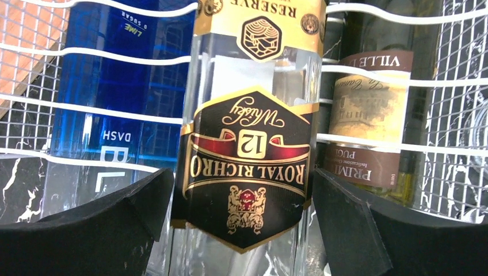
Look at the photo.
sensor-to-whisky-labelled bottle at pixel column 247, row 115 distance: 11.0 cm
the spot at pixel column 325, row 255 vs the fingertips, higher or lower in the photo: Lower
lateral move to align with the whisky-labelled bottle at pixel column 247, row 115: Right: 0.3 cm
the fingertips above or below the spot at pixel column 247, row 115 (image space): Below
